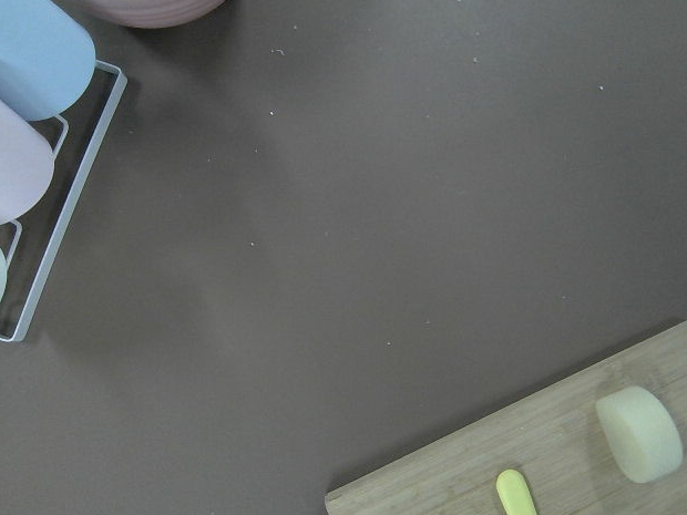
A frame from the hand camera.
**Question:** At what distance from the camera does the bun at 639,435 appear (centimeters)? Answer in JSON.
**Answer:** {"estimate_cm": 34.9}

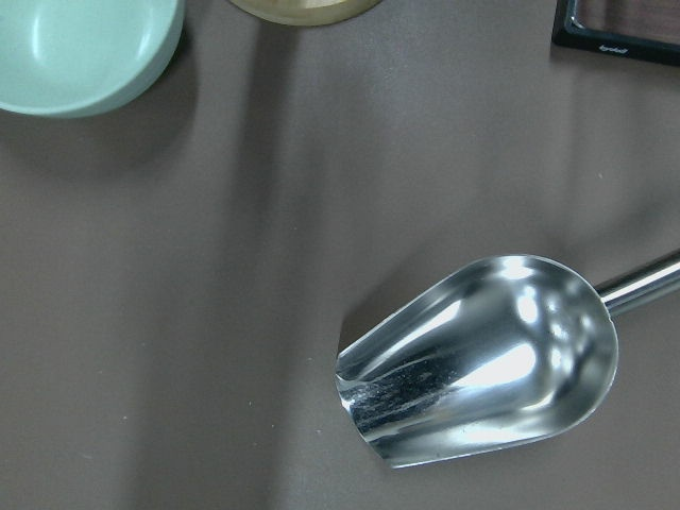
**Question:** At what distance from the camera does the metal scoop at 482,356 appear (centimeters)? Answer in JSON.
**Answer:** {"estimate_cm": 26.7}

